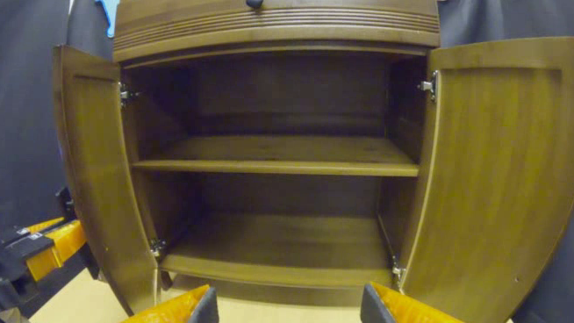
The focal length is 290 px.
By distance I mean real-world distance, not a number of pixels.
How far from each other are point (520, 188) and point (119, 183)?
58.8 cm

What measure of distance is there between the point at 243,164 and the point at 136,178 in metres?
0.238

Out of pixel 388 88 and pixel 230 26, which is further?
pixel 388 88

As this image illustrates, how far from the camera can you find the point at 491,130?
25.2 centimetres

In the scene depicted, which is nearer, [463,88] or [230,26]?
[463,88]

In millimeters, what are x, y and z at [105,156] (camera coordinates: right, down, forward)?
(-304, -15, 401)

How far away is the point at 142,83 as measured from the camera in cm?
51.9

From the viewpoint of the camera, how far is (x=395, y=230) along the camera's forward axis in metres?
0.579

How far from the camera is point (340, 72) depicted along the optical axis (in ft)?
2.364

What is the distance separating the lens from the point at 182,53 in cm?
41.8

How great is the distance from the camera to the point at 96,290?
0.567 meters

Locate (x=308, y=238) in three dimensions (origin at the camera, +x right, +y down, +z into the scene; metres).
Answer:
(0.058, 0.234, 0.726)

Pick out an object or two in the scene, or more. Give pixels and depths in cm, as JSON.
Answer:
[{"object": "drawer knob", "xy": [254, 0], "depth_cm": 36.6}]

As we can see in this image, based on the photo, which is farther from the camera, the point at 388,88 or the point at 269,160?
the point at 388,88

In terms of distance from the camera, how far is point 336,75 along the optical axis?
725mm

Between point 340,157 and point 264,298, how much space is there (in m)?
0.416

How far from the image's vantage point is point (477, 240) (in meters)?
0.270

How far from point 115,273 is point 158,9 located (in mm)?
527
